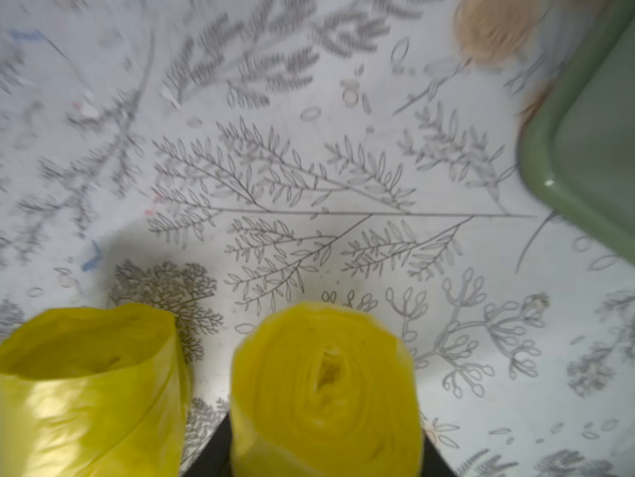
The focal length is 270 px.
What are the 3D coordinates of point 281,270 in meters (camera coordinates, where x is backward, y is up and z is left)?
(-0.115, -0.013, 0.015)

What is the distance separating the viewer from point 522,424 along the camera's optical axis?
117mm

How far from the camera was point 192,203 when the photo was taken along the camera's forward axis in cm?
11.3

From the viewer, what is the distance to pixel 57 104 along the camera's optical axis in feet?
0.363

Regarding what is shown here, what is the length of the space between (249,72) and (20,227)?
12.1cm

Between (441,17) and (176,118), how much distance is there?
107 millimetres

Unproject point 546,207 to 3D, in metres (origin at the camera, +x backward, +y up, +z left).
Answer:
(-0.104, 0.011, -0.090)

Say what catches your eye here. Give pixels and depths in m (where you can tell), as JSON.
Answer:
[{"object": "pale green tray", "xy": [622, 144], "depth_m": 0.092}, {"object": "yellow roll", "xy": [324, 383]}]

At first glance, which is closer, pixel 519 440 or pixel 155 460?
pixel 155 460

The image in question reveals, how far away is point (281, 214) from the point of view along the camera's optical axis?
4.38 inches

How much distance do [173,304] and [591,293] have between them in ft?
0.580

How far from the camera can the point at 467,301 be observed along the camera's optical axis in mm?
112

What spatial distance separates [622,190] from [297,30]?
0.431 feet

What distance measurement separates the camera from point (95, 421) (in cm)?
8.1

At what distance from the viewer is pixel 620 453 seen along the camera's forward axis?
11.7cm

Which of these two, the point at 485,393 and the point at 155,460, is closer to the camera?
the point at 155,460

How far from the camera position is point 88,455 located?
0.268 feet
